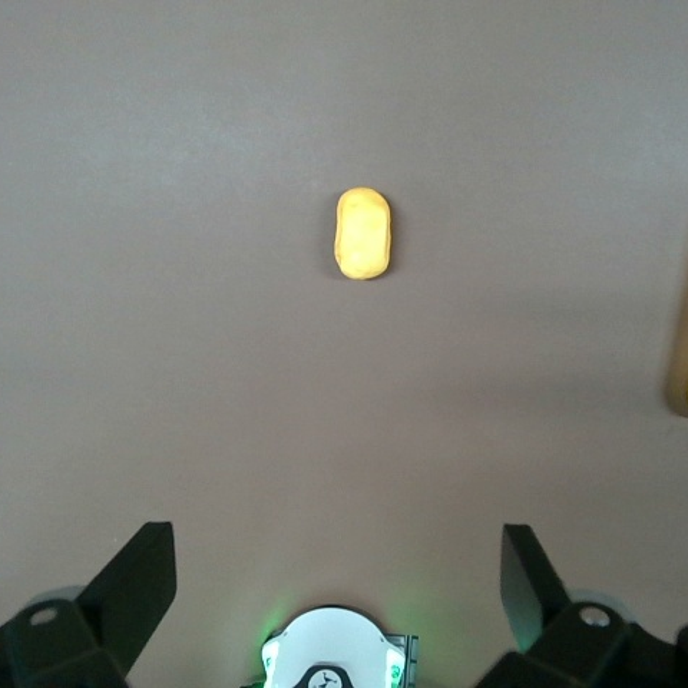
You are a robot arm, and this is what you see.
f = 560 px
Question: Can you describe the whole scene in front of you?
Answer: A small yellow, rounded oblong object lies on a plain grey-brown surface. Two black gripper fingers show in the bottom corners, with a white domed device glowing green between them. Part of a tan object is visible at the right edge.

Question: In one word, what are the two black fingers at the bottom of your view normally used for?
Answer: Gripping

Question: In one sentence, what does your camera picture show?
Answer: It shows a yellow, lumpy oblong item on a bare greyish surface, seen from above a robot gripper with two black fingers.

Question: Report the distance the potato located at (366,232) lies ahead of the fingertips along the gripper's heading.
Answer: 16.0in

